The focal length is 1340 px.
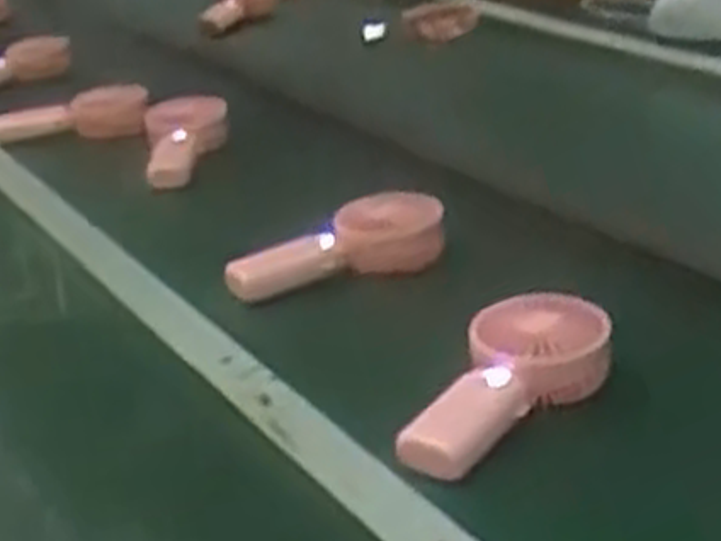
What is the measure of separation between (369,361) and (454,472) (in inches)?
14.75

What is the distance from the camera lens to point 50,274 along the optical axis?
41.70 inches

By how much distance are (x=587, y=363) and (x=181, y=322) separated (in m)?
0.302

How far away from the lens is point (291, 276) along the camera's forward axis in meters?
1.031

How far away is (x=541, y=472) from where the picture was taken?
0.829m

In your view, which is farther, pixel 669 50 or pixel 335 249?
pixel 669 50

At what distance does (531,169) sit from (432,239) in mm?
592

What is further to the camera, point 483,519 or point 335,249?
point 335,249

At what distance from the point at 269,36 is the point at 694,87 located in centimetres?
62.2

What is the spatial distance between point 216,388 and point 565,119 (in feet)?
2.715

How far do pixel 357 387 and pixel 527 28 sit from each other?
66.4 centimetres

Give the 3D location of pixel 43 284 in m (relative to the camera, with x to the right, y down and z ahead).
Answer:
(-0.252, 0.012, 1.050)

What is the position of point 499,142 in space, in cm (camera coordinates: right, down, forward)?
(16.6, -15.6, 165.2)

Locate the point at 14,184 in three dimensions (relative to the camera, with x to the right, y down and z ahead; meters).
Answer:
(-0.360, -0.089, 1.368)

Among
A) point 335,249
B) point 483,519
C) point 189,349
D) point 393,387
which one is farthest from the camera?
point 393,387

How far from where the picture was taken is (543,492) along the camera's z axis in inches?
32.11

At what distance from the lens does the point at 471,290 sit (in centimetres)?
110.4

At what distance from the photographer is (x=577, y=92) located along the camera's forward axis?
1587 millimetres

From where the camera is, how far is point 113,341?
0.911 meters

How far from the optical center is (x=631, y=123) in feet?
5.205

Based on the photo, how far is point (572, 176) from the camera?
64.03 inches

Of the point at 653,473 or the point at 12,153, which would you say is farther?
the point at 12,153

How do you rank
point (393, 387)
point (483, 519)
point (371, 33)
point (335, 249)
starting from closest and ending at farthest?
1. point (483, 519)
2. point (335, 249)
3. point (393, 387)
4. point (371, 33)
